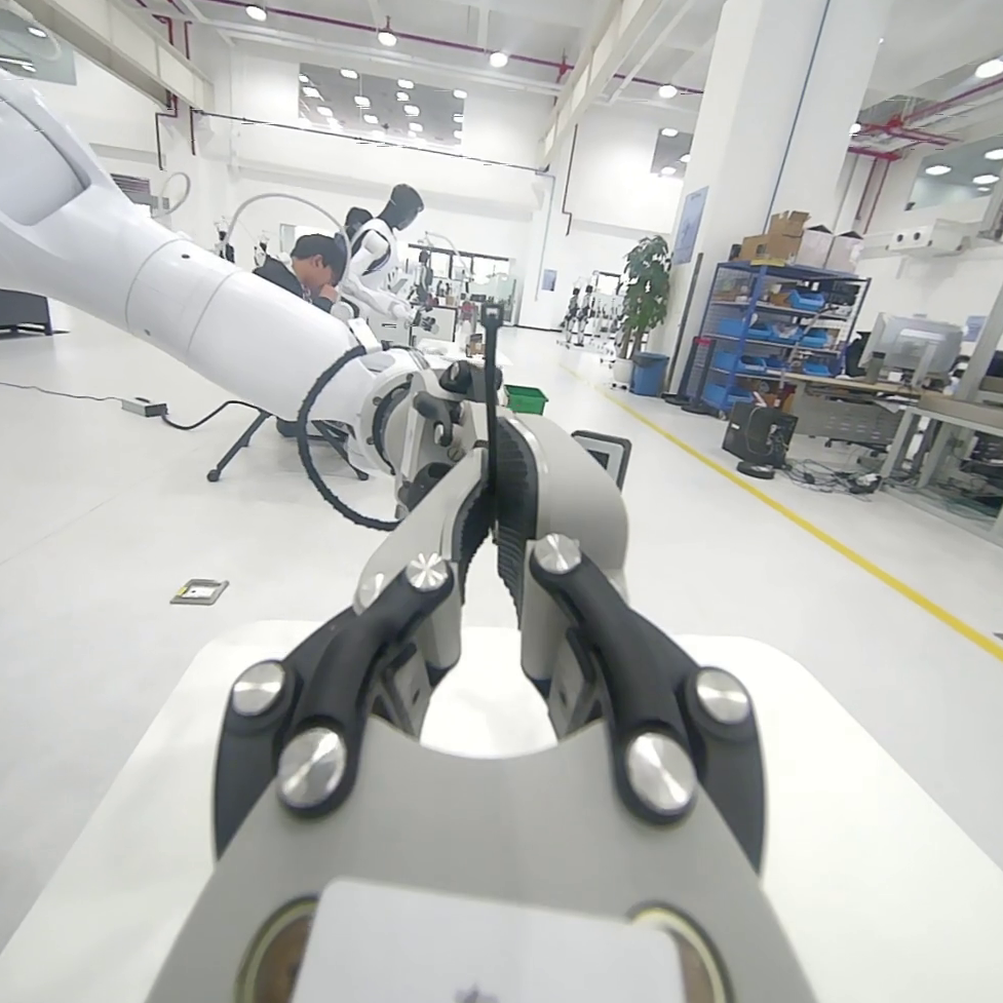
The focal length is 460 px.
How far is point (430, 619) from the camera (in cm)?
8.1
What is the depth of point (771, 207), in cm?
436.7
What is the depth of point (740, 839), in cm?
5.7
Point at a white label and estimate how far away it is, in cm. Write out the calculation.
Location: (389, 953)
Edge pixels: (306, 951), (676, 951)
Apparent size = 676 - 306 = 370 px
True size: about 3.6 cm
Depth = focal length * true size / apparent size = 460 * 3.6 / 370 = 4.5 cm
